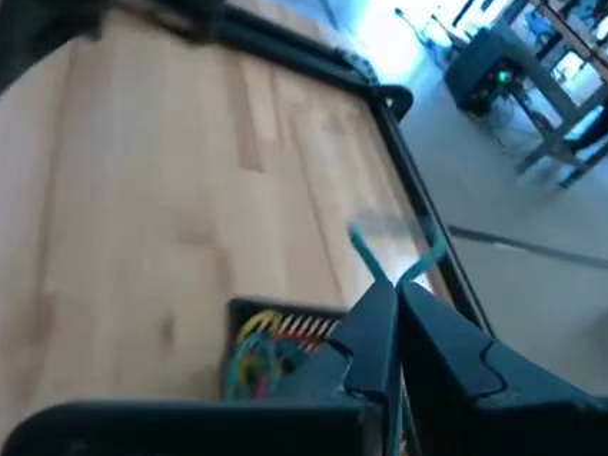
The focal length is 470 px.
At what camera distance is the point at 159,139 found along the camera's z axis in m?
0.407

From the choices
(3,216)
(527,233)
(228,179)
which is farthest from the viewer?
(527,233)

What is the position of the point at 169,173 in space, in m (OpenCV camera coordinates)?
(-0.105, -0.043, 0.387)

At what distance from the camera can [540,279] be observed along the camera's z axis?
2334mm

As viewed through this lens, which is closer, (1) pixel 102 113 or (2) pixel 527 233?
(1) pixel 102 113

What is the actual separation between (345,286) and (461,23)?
13.779ft

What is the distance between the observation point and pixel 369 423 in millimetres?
34

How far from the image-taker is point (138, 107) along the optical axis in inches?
16.51

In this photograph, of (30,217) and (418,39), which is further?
(418,39)

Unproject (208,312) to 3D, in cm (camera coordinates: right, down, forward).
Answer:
(-6.3, 5.6, 32.3)

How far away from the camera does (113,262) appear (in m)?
0.315

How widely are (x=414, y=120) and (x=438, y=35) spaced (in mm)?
1674

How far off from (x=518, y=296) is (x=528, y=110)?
1988 mm

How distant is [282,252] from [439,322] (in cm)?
31.2

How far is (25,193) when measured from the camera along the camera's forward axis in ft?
1.041

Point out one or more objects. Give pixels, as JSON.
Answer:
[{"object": "blue rubber band", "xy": [372, 266]}]

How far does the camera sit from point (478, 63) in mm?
3275

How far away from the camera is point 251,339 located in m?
0.262
